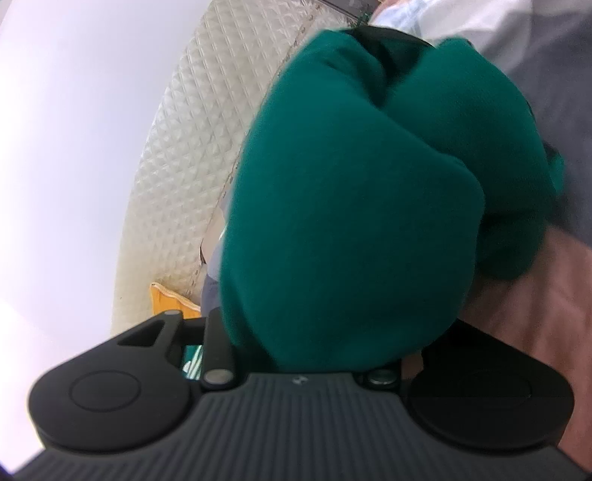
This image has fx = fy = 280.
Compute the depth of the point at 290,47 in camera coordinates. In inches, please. 29in
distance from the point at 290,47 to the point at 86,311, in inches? 65in
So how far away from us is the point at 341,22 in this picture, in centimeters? 71cm
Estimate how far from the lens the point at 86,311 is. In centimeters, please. 124cm
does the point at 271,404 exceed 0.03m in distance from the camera yes
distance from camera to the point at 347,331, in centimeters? 6cm
